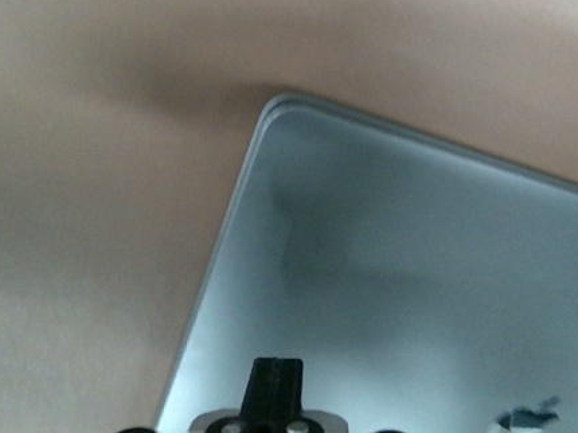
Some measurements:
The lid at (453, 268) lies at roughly 183 mm from the camera.
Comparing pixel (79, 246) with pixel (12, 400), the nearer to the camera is pixel (79, 246).
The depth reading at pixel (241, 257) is 173 mm.
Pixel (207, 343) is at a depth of 191 mm.
